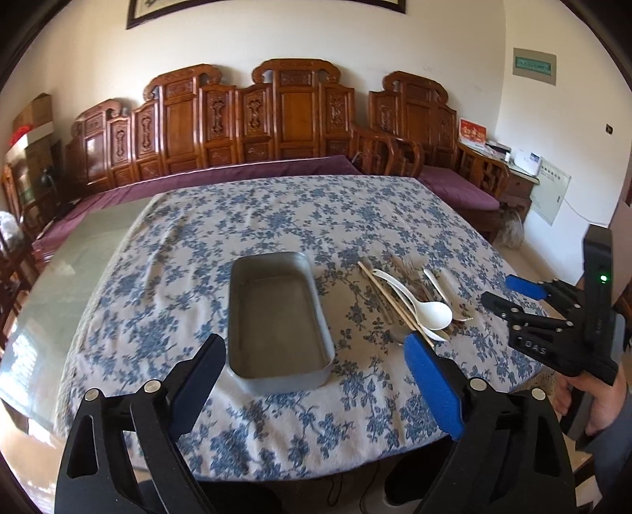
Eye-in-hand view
| farther from viewpoint the spot at (346, 275) vs the spot at (214, 169) | The spot at (214, 169). |
| the spot at (459, 90) vs the spot at (271, 385) depth delta | 963 millimetres. |
| z offset the spot at (207, 118) from the spot at (266, 428) | 885 millimetres. |
| est. distance the spot at (271, 385) to the spot at (214, 169) | 1272 millimetres. |
